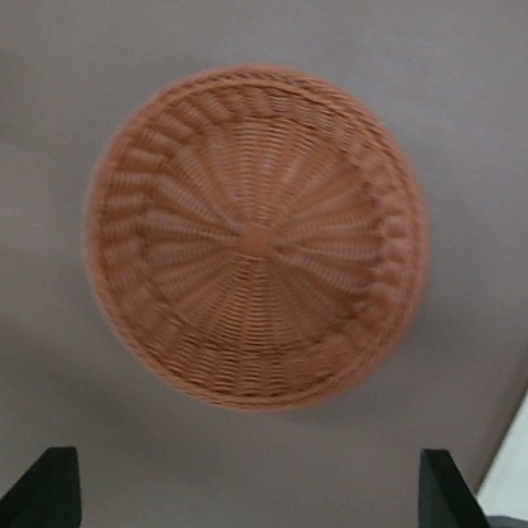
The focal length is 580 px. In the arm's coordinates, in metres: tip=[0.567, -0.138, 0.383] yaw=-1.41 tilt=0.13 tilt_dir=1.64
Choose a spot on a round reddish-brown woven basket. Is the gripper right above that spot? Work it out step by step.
Round reddish-brown woven basket: at (258, 247)
Going straight down, the gripper lands at: (333, 264)
Offset right in the image: about -0.068 m
Offset up in the image: about 0.016 m
Image right, in the arm's axes = (cos(yaw), sin(yaw)) = (cos(-1.41), sin(-1.41)) = (0.160, -0.987)
Image up, in the arm's axes = (-sin(yaw), cos(yaw)) = (0.987, 0.160)
Move = offset right * image right + offset up * image up = -0.068 * (0.160, -0.987) + 0.016 * (0.987, 0.160) = (0.005, 0.070) m
New position = tip + move = (0.567, -0.138) + (0.005, 0.070) = (0.572, -0.068) m
Length of the move = sqrt(0.005^2 + 0.070^2) = 0.070 m
Lined up (within 0.02 m)? 0.070 >= 0.02, so no
